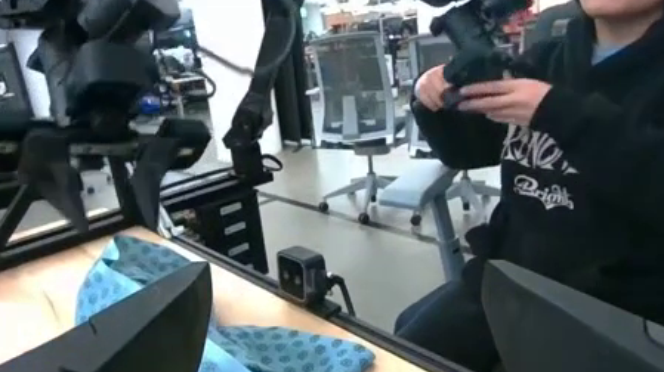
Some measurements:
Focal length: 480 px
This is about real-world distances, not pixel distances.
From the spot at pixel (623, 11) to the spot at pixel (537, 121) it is 8.0 in.
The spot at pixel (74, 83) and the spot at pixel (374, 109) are 96.3 in apart.
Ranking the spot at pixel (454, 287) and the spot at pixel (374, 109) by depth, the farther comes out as the spot at pixel (374, 109).
